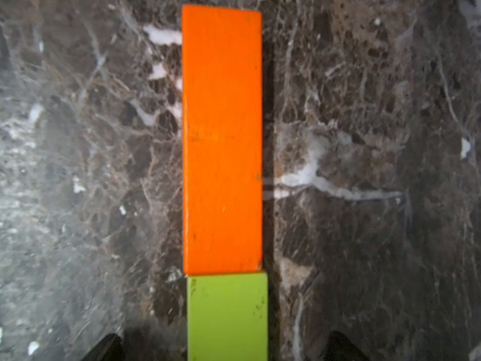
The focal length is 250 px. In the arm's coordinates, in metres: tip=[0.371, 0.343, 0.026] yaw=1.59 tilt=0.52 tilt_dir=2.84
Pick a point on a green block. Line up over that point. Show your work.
Green block: pixel (226, 342)
Going straight down, the gripper lands at: (220, 343)
Gap right in the picture ≈ 0.001 m
Gap up in the picture ≈ 0.002 m
Picture right, in the arm's axes = (cos(yaw), sin(yaw)) = (cos(1.59), sin(1.59)) = (-0.019, 1.000)
Picture up, in the arm's axes = (-sin(yaw), cos(yaw)) = (-1.000, -0.019)
Move = gap right × picture right + gap up × picture up = 0.001 × (-0.019, 1.000) + 0.002 × (-1.000, -0.019) = (-0.002, 0.001) m
New position = tip + move = (0.371, 0.343) + (-0.002, 0.001) = (0.369, 0.344) m
Length of the move = √((-0.002)² + 0.001²) = 0.002 m
Lined up before the move (within 0.02 m)? 0.002 < 0.02, so yes
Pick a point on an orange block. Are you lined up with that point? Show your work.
Orange block: pixel (220, 139)
Going straight down, the gripper lands at: (220, 343)
Gap right in the picture ≈ -0.003 m
Gap up in the picture ≈ 0.070 m
Picture right, in the arm's axes = (cos(yaw), sin(yaw)) = (cos(1.59), sin(1.59)) = (-0.019, 1.000)
Picture up, in the arm's axes = (-sin(yaw), cos(yaw)) = (-1.000, -0.019)
Move = gap right × picture right + gap up × picture up = -0.003 × (-0.019, 1.000) + 0.070 × (-1.000, -0.019) = (-0.070, -0.004) m
New position = tip + move = (0.371, 0.343) + (-0.070, -0.004) = (0.301, 0.339) m
Length of the move = √((-0.070)² + (-0.004)²) = 0.070 m
Lined up (within 0.02 m)? 0.070 ≥ 0.02, so no
